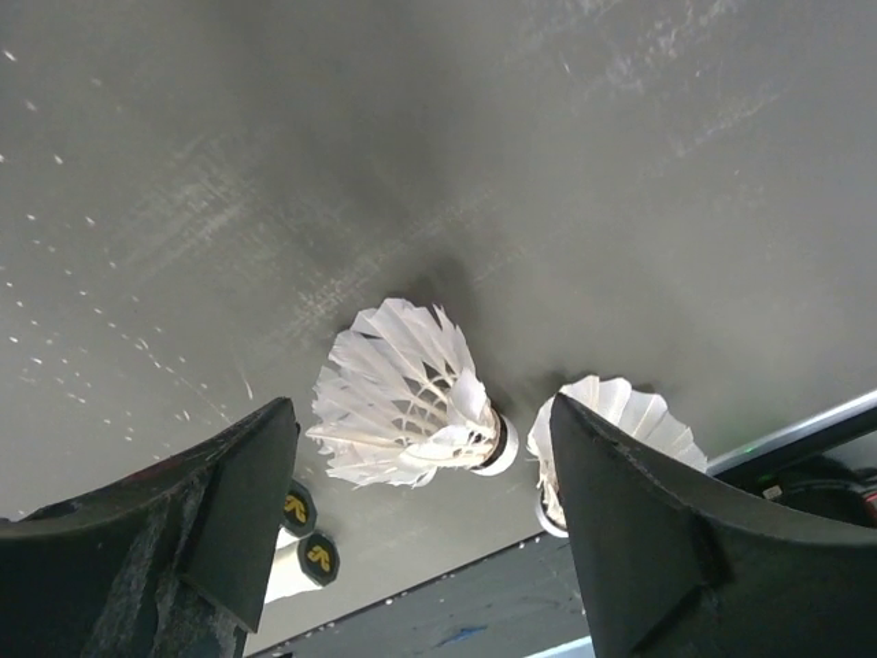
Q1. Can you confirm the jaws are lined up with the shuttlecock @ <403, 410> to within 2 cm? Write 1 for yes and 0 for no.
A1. 0

